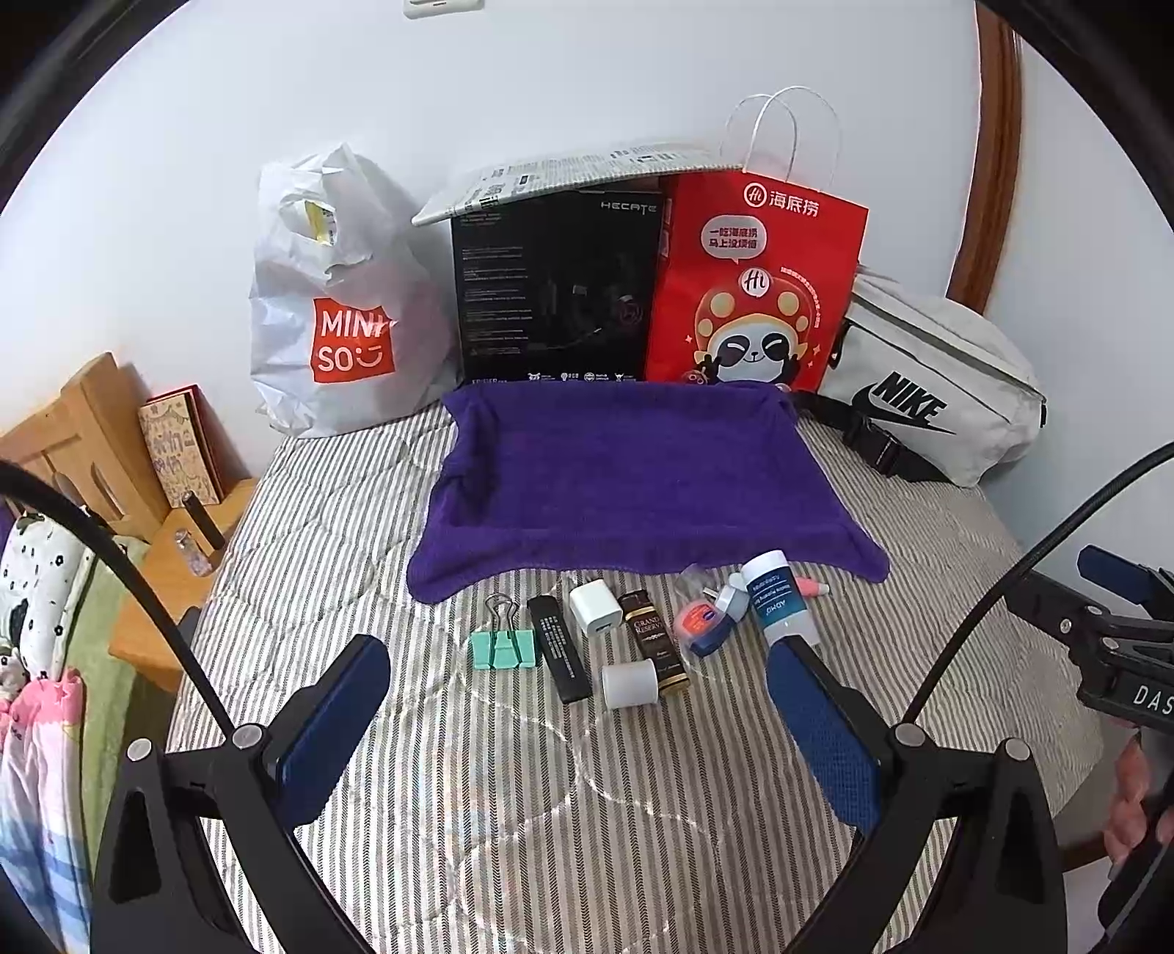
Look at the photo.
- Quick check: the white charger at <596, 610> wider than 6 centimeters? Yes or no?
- no
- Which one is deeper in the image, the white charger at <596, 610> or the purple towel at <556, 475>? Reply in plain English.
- Between the purple towel at <556, 475> and the white charger at <596, 610>, the greater distance from the camera belongs to the purple towel.
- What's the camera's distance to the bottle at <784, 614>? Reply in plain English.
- From where the picture was taken, the bottle at <784, 614> is about 27.8 centimeters away.
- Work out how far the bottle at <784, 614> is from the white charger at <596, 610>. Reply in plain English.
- The white charger at <596, 610> lies at a distance from the bottle at <784, 614> of about 12.9 centimeters.
